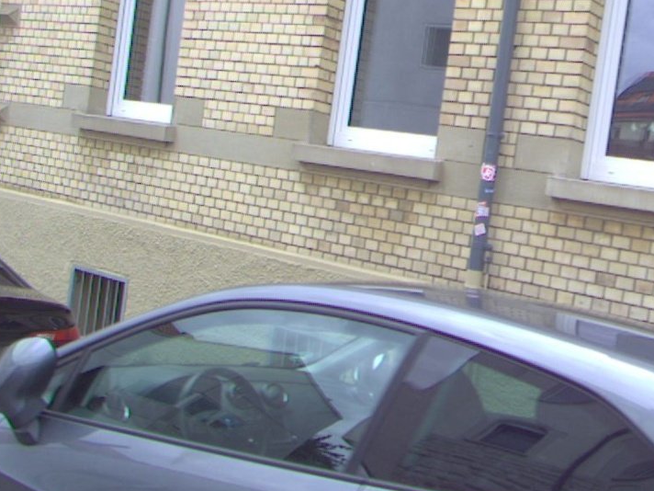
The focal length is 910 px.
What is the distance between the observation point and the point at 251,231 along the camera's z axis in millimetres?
7605

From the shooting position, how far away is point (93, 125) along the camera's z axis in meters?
8.84

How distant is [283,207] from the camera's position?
290 inches

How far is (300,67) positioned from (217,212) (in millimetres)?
1425

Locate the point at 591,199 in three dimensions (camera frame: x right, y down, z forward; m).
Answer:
(1.61, -0.28, 5.37)

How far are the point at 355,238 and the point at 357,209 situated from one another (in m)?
0.21

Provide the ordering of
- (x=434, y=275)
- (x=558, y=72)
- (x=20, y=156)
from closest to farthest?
1. (x=558, y=72)
2. (x=434, y=275)
3. (x=20, y=156)

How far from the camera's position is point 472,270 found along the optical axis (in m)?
5.93

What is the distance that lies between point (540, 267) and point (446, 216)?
2.70ft

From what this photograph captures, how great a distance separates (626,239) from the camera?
533cm

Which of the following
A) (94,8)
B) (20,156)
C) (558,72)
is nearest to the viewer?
(558,72)

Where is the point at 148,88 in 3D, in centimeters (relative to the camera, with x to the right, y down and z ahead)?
(-196, -171, 1099)

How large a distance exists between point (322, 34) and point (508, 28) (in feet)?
5.83

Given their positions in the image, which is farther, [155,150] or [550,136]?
[155,150]

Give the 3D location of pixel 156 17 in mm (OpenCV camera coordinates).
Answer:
(-1865, -2497, 10959)

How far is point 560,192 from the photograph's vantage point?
18.1 ft

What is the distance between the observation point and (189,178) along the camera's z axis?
8.08 m

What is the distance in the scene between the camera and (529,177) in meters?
5.80

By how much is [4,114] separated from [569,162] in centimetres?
642

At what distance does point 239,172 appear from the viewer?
770cm

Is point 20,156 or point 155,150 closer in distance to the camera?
point 155,150

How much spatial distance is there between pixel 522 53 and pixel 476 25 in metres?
0.45

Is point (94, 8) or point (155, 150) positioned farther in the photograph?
point (94, 8)
